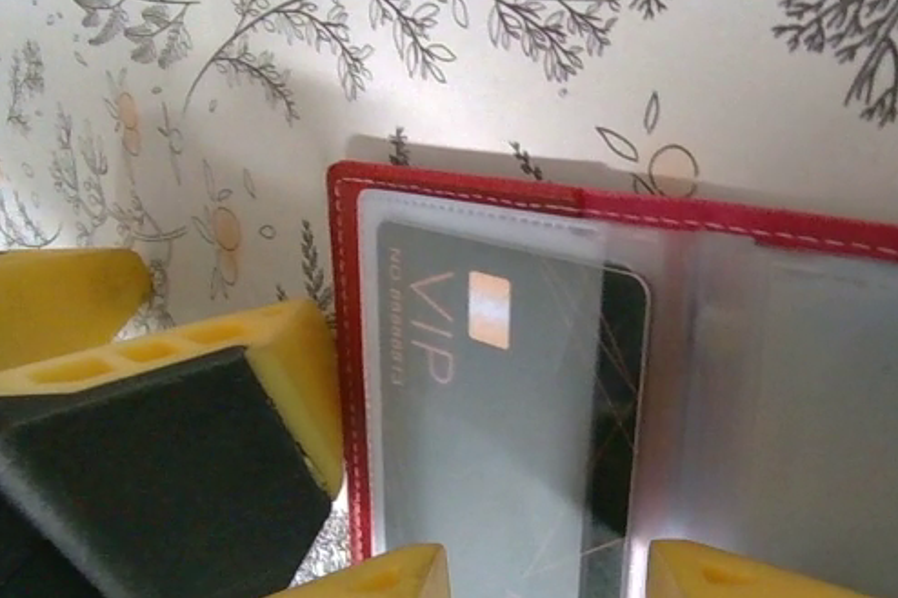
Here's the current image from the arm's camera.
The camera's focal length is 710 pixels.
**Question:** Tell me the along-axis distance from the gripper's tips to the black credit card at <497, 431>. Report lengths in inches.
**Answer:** 1.2 inches

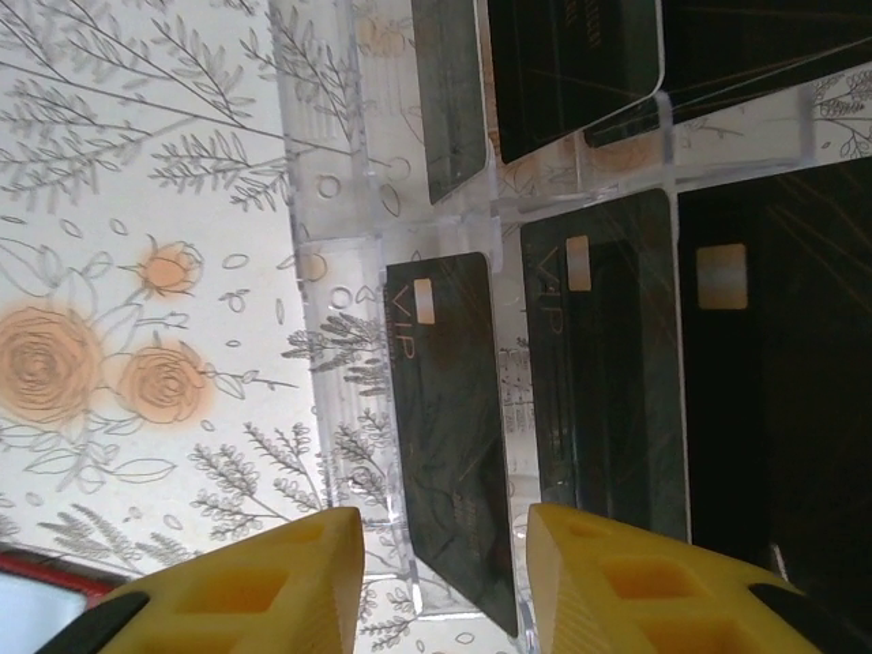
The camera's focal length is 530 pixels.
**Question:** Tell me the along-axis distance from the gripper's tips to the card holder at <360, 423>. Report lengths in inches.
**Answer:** 3.2 inches

